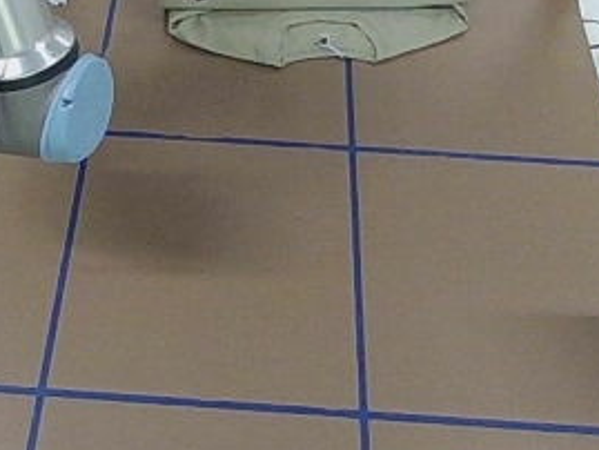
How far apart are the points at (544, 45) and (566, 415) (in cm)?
62.2
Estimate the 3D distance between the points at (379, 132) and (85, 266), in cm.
48.9
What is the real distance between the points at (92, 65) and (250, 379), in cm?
45.0
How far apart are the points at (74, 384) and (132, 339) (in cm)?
9.1
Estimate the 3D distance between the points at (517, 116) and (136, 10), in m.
0.641
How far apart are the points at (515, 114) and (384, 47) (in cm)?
23.0
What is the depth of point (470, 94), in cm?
129.9
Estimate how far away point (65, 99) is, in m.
0.818
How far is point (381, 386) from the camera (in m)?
1.028
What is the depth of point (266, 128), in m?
1.260
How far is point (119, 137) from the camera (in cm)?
125.0
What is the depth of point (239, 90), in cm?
130.2
